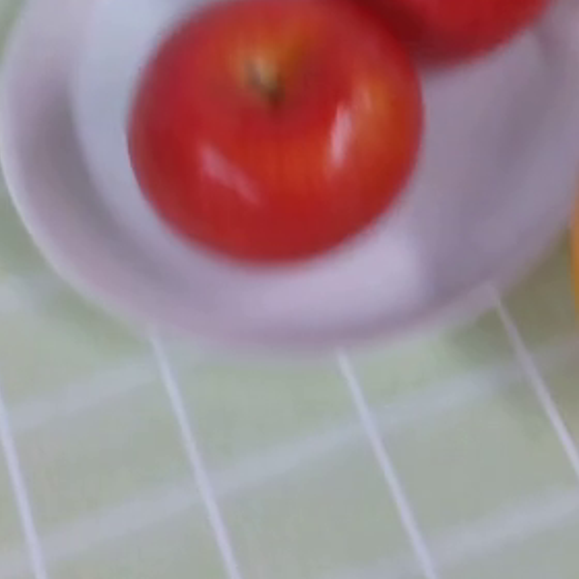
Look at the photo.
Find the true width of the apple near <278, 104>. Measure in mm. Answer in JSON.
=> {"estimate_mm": 79}
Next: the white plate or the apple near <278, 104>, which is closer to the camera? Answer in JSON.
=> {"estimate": "apple"}
